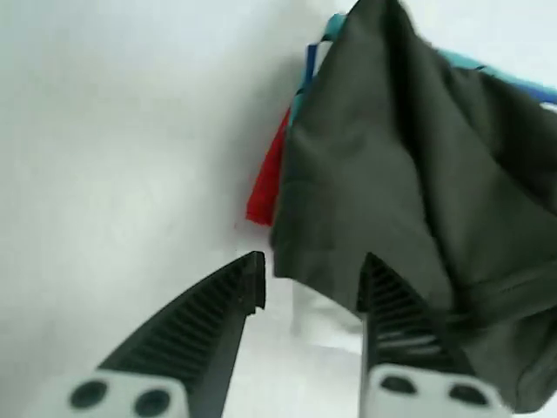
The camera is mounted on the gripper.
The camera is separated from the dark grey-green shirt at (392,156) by 0.19 metres.
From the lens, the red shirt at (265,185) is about 0.23 metres away.
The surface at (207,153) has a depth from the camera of 0.24 metres.
